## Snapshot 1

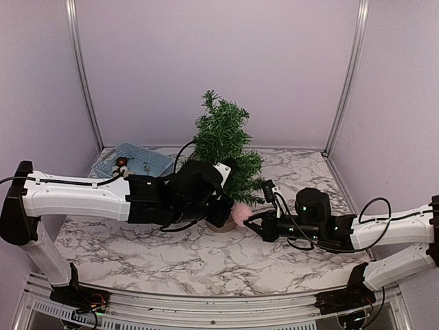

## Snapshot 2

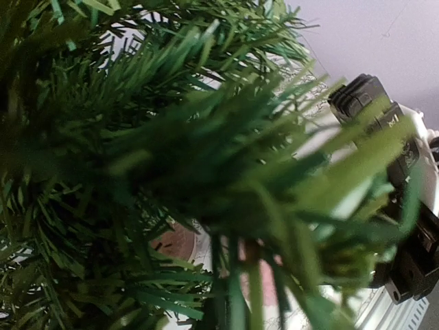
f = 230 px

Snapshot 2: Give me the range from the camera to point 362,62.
18 inches
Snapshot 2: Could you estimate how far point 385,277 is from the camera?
5 inches
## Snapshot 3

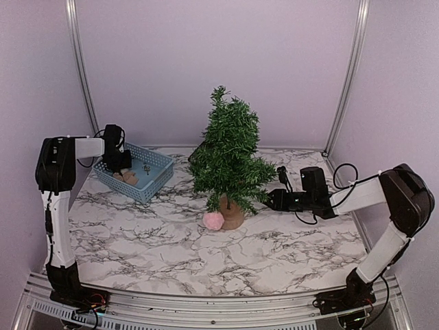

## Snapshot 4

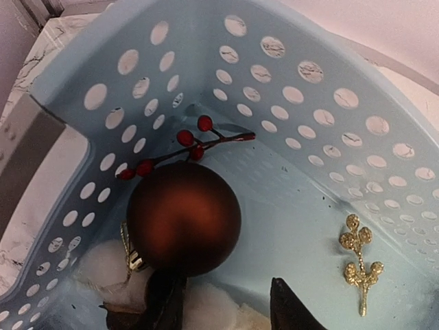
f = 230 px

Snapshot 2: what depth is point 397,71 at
16 inches
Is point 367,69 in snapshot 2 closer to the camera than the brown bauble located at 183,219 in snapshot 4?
no
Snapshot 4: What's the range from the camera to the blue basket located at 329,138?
4 inches
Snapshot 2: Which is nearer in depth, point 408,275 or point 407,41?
point 408,275
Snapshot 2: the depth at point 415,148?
3 inches
